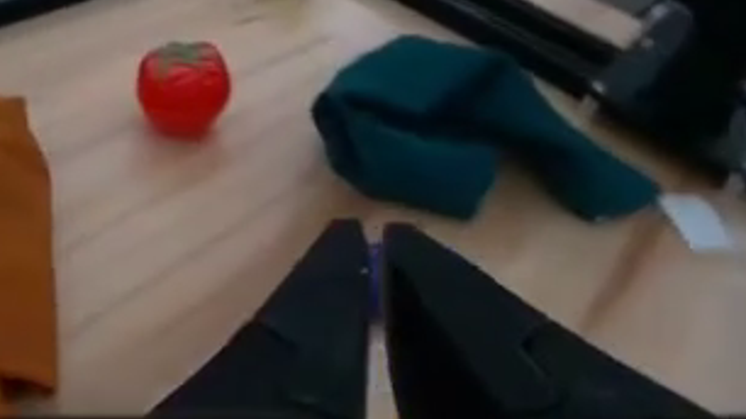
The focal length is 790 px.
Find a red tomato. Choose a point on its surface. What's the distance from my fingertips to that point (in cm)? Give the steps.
Where the fingertips would meet: at (377, 267), depth ~ 11.0 cm
Red tomato: at (184, 74), depth ~ 44.2 cm
Forward = object depth - fingertip depth = 44.2 - 11.0 = 33.2 cm
Right of the fingertips ~ -7.7 cm
Down from the fingertips ~ -5.0 cm
Distance = sqrt(forward**2 + right**2 + down**2) = sqrt(33.2**2 + (-7.7)**2 + (-5.0)**2) = 34.4 cm
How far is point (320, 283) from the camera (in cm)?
8.4
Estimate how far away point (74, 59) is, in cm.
50.9
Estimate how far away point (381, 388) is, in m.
0.352
